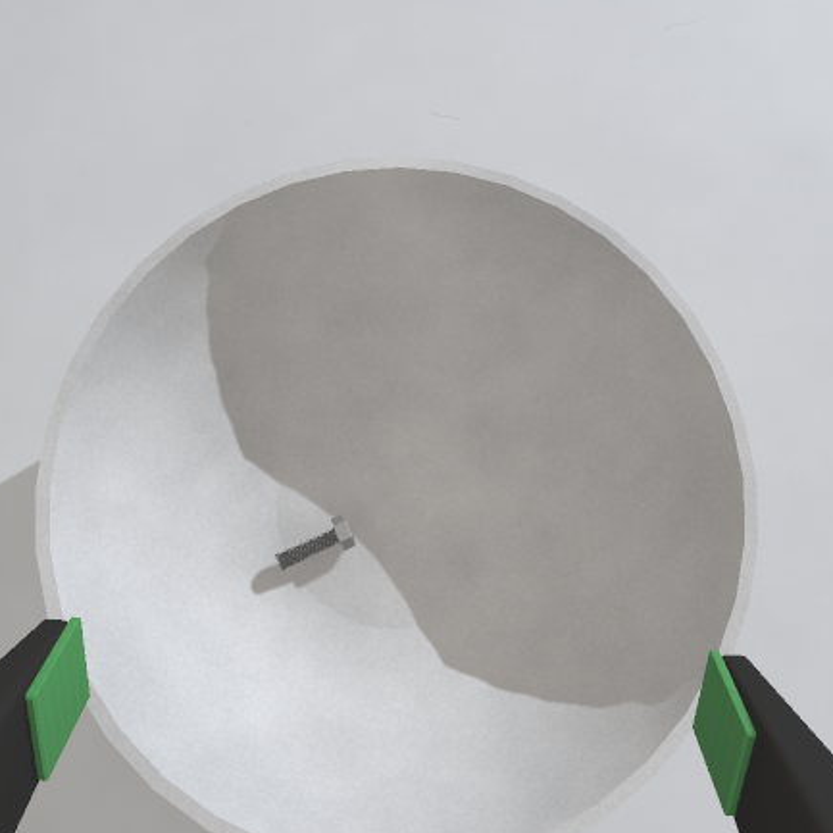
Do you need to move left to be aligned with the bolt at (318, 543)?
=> Yes.
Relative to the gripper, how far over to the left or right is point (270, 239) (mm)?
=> Left 35 mm.
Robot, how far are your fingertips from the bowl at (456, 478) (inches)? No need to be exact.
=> 5 in.
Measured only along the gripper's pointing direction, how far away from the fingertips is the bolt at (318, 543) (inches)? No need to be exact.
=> 4 in.
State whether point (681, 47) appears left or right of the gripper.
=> Right.
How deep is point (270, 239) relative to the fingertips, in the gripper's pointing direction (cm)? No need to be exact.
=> 12 cm.
